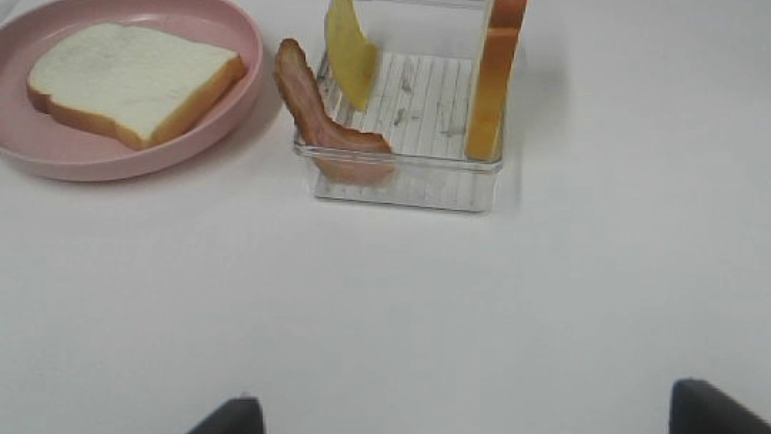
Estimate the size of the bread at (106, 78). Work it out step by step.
True size: about 12.4 cm
Edge pixels: (38, 60), (209, 106)
Size in the image = sqrt((209 - 38)^2 + (106 - 60)^2) = 177 px
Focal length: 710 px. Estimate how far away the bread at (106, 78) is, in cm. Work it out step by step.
Distance from the camera = focal length * true size / size in the image = 710 * 12.4 / 177 = 49.7 cm
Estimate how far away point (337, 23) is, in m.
0.510
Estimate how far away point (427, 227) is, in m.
0.460
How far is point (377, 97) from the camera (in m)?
0.542
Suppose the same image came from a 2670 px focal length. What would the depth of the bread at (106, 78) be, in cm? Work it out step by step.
Distance from the camera = focal length * true size / size in the image = 2670 * 12.4 / 177 = 187.1 cm
